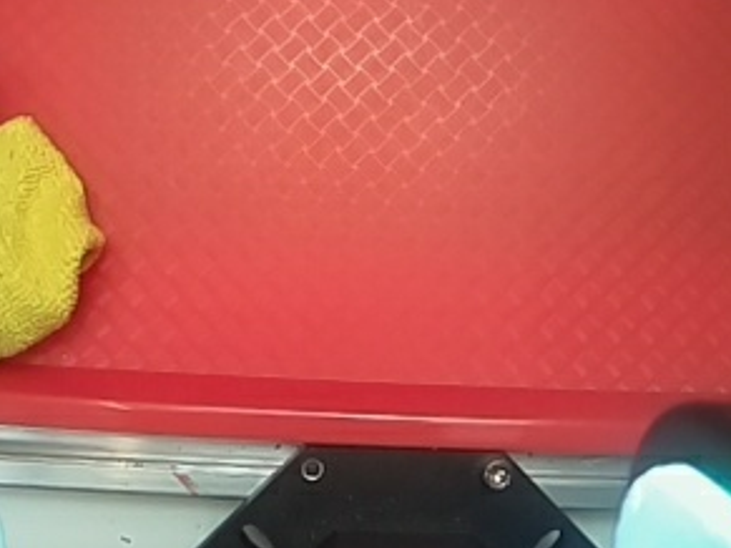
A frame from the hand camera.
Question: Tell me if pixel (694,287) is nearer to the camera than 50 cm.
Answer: Yes

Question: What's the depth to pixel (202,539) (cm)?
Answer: That's 30.7 cm.

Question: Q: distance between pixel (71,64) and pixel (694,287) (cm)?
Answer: About 24.4 cm.

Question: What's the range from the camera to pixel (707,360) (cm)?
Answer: Somewhere near 31.4 cm.

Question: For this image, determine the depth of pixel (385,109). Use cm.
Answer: The depth is 30.2 cm.

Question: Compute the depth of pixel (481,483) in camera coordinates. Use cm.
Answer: I'd estimate 29.1 cm.

